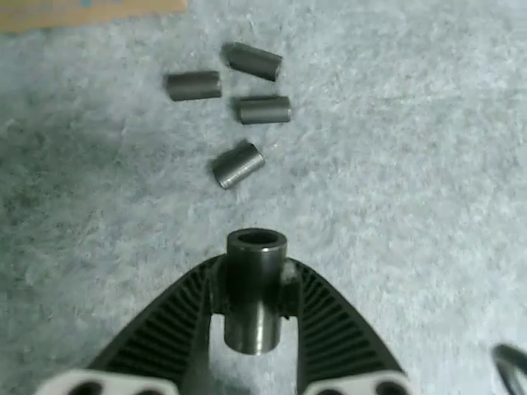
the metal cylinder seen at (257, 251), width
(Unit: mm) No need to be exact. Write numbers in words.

Seventeen millimetres

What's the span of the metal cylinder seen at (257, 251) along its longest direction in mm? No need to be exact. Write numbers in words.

Thirty-nine millimetres

